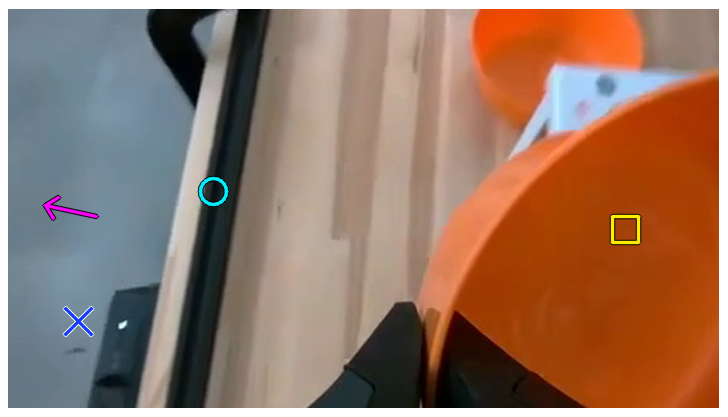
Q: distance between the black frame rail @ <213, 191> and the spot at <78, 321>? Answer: About 106 cm, straight-line.
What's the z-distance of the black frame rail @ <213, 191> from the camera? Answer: Somewhere near 37 cm.
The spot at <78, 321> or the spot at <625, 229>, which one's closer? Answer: The spot at <625, 229> is in front.
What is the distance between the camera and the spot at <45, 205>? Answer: That's 132 cm.
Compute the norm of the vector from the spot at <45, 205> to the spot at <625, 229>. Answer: About 148 cm apart.
